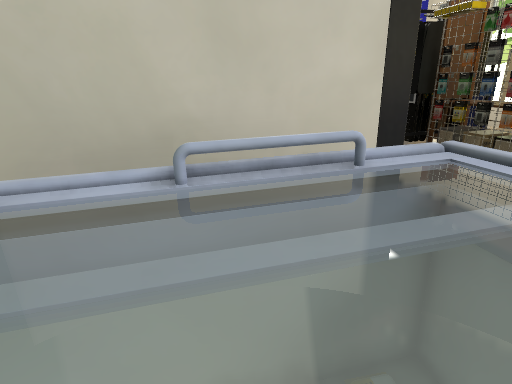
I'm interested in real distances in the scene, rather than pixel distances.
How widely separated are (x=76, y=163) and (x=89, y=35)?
0.671ft

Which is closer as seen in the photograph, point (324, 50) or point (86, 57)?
point (86, 57)

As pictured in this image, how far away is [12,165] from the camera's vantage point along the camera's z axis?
0.514 m

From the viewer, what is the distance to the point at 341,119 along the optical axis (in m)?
0.641

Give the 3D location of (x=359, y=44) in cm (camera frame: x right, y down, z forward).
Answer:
(19.7, -28.0, 60.2)

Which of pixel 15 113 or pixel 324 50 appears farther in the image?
pixel 324 50

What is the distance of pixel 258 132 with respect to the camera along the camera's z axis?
604 millimetres

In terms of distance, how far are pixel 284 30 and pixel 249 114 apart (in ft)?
0.514

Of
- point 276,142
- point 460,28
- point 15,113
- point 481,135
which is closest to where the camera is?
point 276,142

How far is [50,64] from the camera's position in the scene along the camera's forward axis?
0.484 m

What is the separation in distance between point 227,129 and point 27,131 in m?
0.322

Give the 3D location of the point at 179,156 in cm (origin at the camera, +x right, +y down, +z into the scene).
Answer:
(-7.3, -3.4, 30.2)

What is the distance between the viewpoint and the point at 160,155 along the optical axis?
570mm

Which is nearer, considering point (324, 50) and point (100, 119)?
point (100, 119)

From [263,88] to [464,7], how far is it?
9.426ft

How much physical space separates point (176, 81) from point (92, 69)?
129mm

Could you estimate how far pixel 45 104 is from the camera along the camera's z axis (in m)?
0.499

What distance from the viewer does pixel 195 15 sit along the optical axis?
0.515m

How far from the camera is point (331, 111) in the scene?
63.0cm

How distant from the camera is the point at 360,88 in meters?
0.631

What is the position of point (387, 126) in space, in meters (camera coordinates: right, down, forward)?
(0.280, -0.139, 0.675)

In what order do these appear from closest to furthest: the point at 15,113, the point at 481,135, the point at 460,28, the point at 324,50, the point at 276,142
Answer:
1. the point at 276,142
2. the point at 15,113
3. the point at 324,50
4. the point at 481,135
5. the point at 460,28

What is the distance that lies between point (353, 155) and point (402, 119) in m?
0.371
